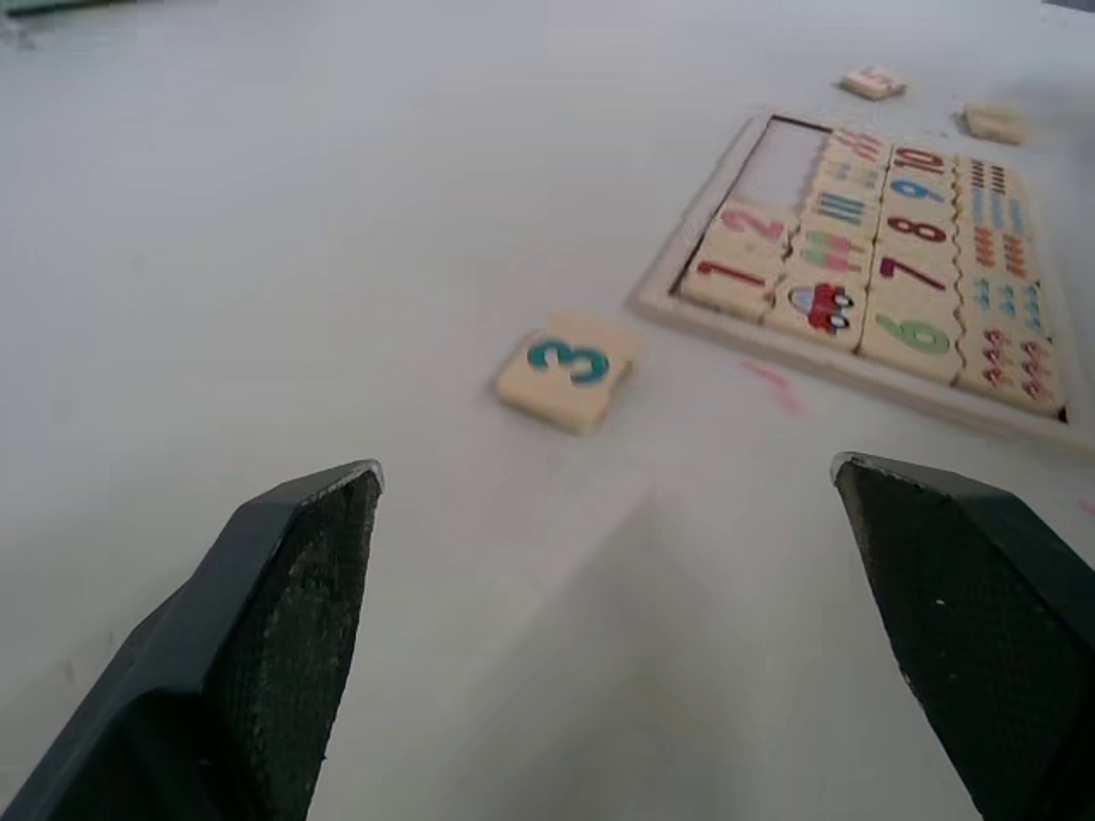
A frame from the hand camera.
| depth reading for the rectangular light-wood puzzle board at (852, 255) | 226 mm. |
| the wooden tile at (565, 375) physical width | 27 mm. |
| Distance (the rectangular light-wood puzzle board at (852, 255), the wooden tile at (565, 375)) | 123 mm. |
